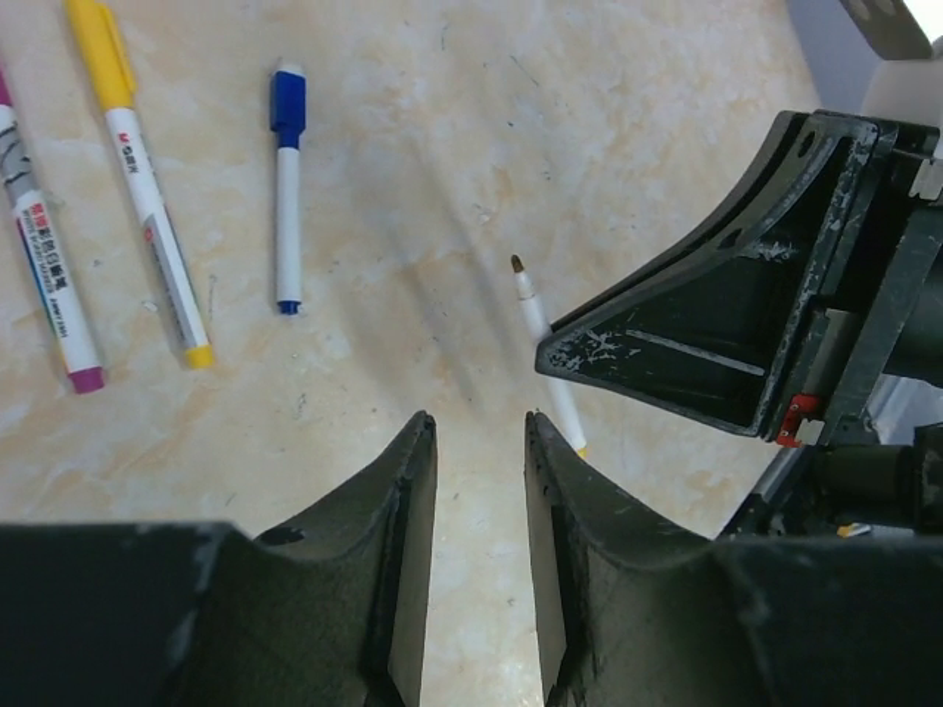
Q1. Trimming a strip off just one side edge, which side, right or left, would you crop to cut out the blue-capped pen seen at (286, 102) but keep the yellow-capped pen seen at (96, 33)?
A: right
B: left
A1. A: right

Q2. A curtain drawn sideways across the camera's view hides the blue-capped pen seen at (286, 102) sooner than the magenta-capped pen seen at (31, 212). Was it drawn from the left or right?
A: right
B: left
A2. A: right

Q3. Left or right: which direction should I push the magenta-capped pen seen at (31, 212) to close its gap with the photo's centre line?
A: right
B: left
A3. A: right

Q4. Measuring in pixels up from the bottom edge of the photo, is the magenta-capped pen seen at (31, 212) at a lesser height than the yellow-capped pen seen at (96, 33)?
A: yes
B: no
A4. A: yes

